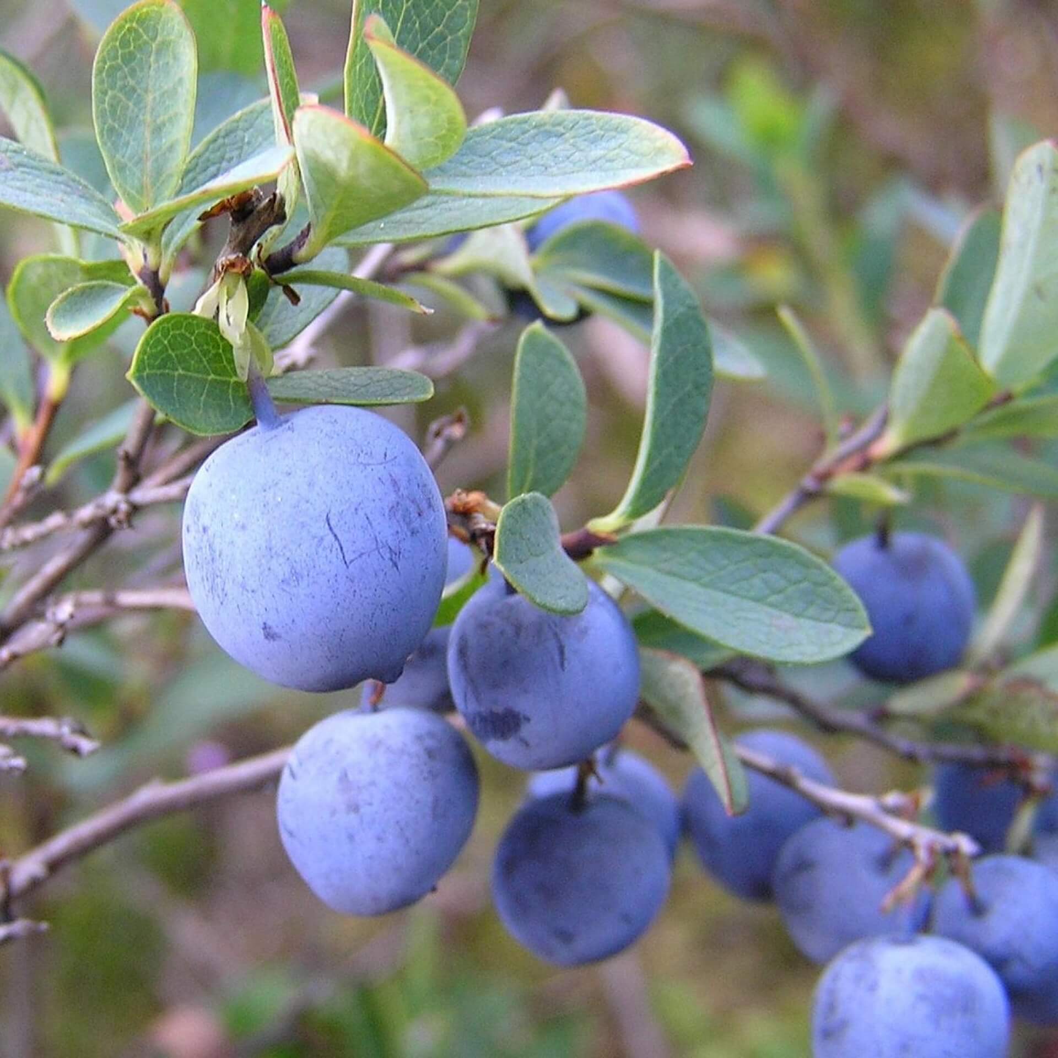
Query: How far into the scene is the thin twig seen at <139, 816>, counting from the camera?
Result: Roughly 9.1 cm.
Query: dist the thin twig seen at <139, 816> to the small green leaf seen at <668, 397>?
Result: Roughly 3.6 cm.
